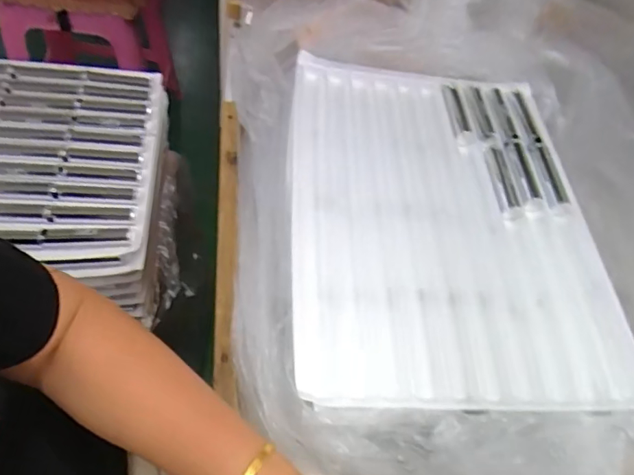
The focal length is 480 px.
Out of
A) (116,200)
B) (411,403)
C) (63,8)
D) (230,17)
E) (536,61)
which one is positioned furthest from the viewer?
(63,8)

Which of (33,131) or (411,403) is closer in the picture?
(411,403)

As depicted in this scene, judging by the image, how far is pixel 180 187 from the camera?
0.827 metres

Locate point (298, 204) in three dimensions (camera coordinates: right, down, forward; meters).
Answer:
(-0.019, -0.034, 0.503)

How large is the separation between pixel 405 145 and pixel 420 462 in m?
0.327

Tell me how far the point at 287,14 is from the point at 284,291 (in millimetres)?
458

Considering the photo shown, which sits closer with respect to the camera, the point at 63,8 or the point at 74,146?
the point at 74,146

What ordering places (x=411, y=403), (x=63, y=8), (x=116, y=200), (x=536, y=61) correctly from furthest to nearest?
1. (x=63, y=8)
2. (x=536, y=61)
3. (x=116, y=200)
4. (x=411, y=403)

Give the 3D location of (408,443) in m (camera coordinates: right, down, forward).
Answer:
(0.069, 0.155, 0.355)

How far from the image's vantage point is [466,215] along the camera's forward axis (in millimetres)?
516

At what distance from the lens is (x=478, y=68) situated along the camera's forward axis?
0.635 meters

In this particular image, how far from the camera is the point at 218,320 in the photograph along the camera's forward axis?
434 millimetres

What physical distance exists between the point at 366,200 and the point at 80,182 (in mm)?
342

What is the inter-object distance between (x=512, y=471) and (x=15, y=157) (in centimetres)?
60.9

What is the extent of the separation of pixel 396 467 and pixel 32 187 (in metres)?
0.493

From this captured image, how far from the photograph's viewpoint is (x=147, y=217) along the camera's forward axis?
1.888 ft

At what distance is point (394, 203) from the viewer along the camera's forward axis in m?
0.501

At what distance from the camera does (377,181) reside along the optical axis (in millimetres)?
508

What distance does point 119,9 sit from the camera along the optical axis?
3.435 feet

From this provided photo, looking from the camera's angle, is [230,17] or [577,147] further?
[230,17]

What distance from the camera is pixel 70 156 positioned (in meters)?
0.595

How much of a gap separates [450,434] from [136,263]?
382 mm

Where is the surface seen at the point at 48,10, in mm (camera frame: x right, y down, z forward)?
(-561, -472, 1038)
